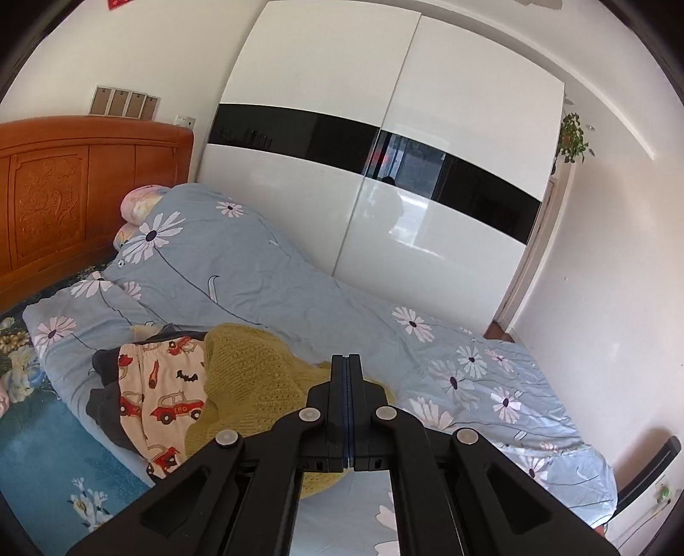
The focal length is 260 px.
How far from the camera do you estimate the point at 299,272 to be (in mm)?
1020

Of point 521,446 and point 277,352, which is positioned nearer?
point 277,352

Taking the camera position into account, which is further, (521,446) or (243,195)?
(243,195)

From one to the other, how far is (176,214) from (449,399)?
3.379ft

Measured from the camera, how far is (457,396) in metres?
0.658

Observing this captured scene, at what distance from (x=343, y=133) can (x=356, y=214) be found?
0.467 metres

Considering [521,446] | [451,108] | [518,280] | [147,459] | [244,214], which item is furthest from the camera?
[518,280]

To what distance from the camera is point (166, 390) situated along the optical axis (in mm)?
347

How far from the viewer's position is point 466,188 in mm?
1240

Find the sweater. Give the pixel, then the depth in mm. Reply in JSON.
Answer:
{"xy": [252, 377], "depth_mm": 334}

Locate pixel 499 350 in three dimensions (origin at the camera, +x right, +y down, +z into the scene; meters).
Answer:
(0.674, 0.244, 0.953)

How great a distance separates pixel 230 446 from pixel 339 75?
1.629 m

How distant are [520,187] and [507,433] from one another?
131.0 cm

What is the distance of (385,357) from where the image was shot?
766 millimetres

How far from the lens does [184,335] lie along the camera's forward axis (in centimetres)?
44.1

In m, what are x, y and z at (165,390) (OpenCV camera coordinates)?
(-0.295, 0.162, 0.347)

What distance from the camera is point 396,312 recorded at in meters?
1.043

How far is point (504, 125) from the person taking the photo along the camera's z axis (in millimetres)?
1031
